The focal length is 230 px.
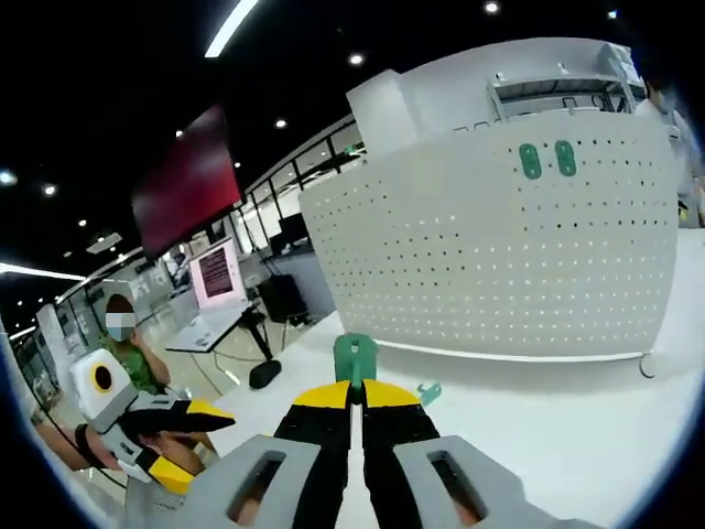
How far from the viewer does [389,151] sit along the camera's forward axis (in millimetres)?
2432

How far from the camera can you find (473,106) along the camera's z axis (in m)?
1.83

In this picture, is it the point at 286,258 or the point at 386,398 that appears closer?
the point at 386,398

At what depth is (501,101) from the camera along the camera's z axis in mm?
1559

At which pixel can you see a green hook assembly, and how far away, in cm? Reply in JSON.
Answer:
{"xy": [355, 359], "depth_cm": 13.0}

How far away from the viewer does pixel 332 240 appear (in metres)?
0.48

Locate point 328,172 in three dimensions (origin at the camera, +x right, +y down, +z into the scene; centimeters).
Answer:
(-51.6, -185.4, 400.8)

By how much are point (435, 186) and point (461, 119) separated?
2.55m

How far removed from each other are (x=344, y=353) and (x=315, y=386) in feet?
1.22

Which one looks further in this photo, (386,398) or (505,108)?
(505,108)

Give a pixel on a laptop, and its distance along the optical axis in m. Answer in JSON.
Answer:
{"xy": [215, 276], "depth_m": 0.757}

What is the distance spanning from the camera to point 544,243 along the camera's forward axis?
23.2 cm

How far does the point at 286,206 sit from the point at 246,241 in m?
1.87

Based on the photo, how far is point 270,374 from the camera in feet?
1.63

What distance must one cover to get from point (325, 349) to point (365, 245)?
0.30m

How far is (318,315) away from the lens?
8.534ft

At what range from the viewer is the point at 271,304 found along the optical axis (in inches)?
106.61

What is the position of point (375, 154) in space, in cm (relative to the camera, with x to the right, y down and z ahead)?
(22.2, -142.4, 255.3)

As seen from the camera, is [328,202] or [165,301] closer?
[328,202]
